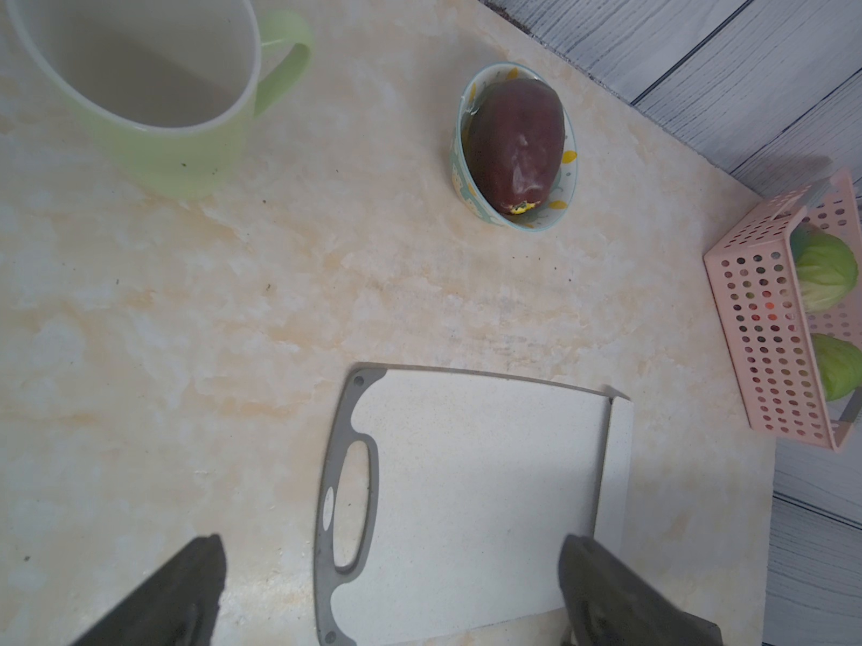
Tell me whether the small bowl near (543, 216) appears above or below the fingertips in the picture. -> Above
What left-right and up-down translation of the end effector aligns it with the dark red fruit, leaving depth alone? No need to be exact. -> 0.10 m right; 0.09 m up
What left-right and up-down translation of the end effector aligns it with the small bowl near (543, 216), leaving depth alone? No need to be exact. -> 0.14 m right; 0.04 m up
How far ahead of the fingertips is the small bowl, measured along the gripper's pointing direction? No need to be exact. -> Around 0.25 m
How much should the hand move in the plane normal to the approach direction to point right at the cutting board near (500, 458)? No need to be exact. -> 0.11 m right; 0.16 m down
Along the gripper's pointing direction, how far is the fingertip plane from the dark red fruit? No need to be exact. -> Around 0.23 m
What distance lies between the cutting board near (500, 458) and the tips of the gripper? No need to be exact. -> Around 0.27 m
